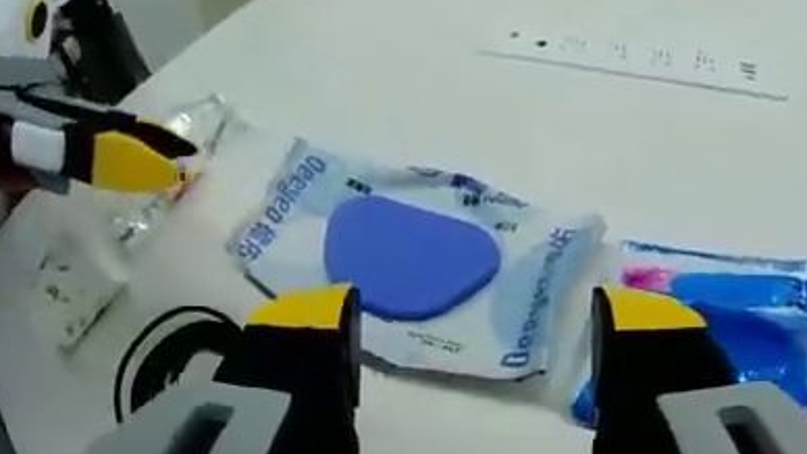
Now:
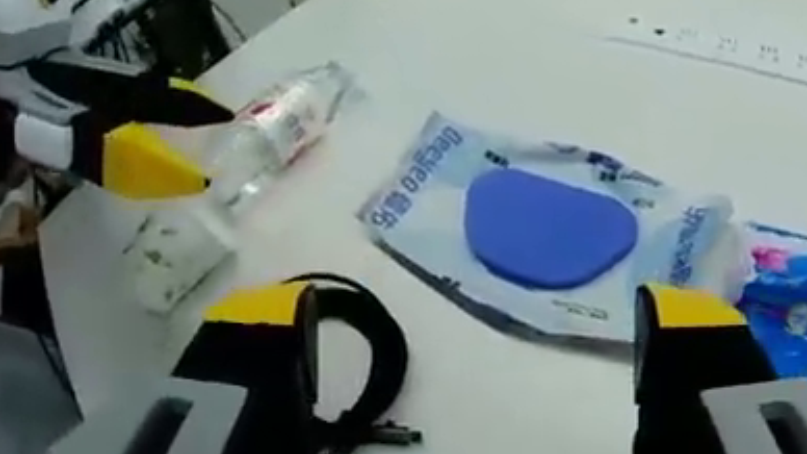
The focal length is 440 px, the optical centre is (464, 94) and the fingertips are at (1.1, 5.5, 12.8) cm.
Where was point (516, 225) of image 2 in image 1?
[375, 254]
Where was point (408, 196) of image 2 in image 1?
[272, 227]
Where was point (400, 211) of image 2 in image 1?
[264, 242]
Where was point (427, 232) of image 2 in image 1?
[288, 263]
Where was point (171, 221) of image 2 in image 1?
[67, 257]
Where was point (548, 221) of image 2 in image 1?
[406, 249]
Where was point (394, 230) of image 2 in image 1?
[258, 261]
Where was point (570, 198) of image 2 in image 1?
[431, 224]
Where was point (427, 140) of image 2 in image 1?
[290, 170]
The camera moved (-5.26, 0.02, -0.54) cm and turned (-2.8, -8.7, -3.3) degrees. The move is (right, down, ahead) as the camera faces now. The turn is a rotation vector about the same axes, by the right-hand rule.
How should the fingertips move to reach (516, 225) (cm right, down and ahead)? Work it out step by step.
In image 1: (375, 254)
Lens distortion: too large to triangulate
Estimated depth ≈ 25.6 cm
Right of the camera ≈ 3.1 cm
Down from the camera ≈ 7.9 cm
Offset = (right, down, depth) - fingertips = (3.1, 7.9, 25.6) - (1.1, 5.5, 12.8) = (2.0, 2.4, 12.8) cm
Between the fingers? no
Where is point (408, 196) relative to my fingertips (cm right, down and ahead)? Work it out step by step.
In image 1: (272, 227)
Lens distortion: too large to triangulate
Estimated depth ≈ 28.5 cm
Right of the camera ≈ -3.7 cm
Down from the camera ≈ 6.8 cm
Offset = (right, down, depth) - fingertips = (-3.7, 6.8, 28.5) - (1.1, 5.5, 12.8) = (-4.8, 1.3, 15.7) cm
Between the fingers? no
